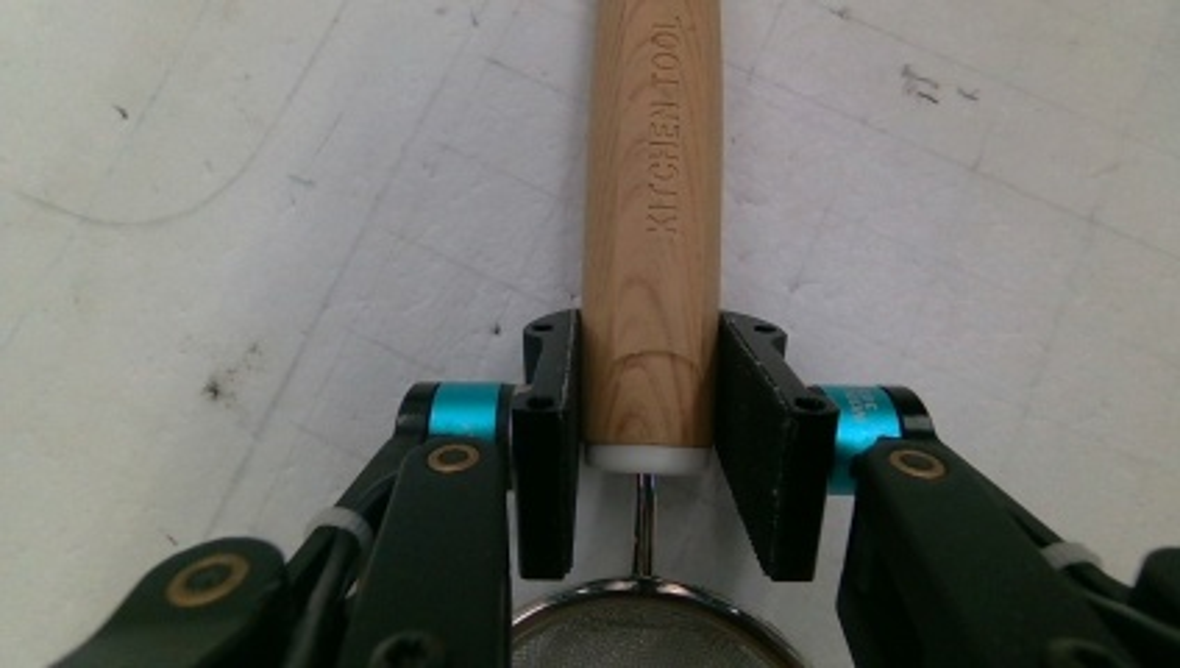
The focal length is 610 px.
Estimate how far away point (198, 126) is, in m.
0.117
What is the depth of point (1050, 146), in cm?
11.8
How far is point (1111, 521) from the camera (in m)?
0.109
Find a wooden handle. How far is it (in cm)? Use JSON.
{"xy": [652, 199], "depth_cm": 8.7}
